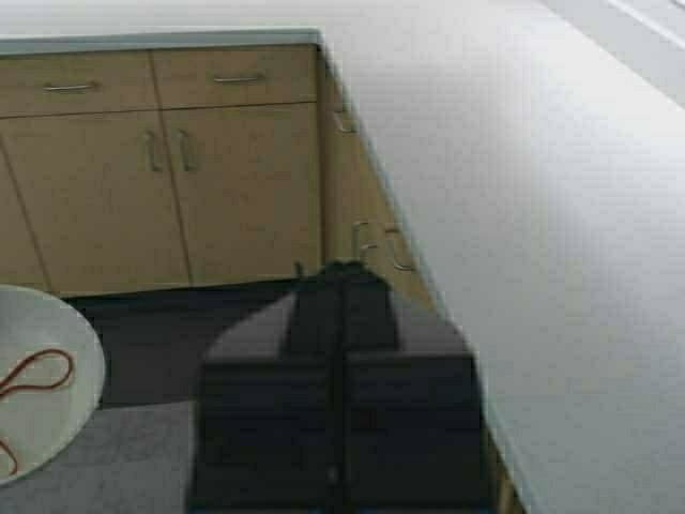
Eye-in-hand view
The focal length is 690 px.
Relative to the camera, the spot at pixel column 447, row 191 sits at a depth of 0.922 m.
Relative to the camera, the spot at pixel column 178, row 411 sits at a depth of 1.565 m.
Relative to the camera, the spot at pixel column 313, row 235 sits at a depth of 1.790 m.
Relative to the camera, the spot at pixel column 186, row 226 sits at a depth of 1.718 m.
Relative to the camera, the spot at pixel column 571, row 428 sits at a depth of 0.608 m.
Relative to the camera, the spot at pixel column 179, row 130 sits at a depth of 1.561 m.
